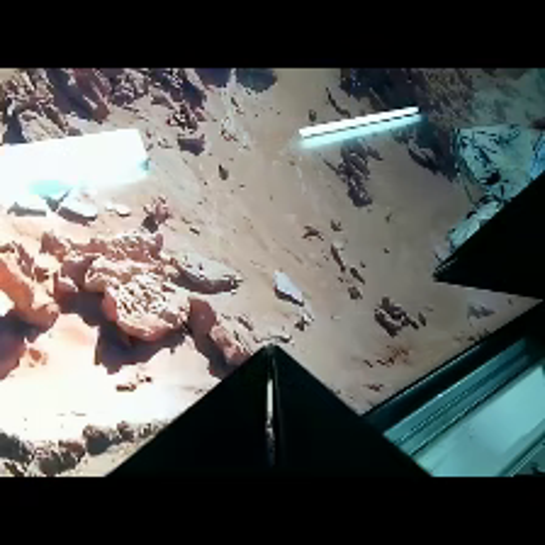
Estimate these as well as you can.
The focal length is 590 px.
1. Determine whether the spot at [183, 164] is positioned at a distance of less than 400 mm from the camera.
no
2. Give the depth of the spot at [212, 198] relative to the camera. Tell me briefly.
590 mm.
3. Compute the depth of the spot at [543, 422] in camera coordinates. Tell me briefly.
It's about 760 mm away.
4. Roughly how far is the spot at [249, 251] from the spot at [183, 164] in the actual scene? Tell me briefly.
Straight line: 110 mm.
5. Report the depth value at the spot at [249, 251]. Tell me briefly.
I'd estimate 594 mm.
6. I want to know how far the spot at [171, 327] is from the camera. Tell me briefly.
Approximately 525 mm.
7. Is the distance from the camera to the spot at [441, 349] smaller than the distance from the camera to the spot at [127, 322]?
no
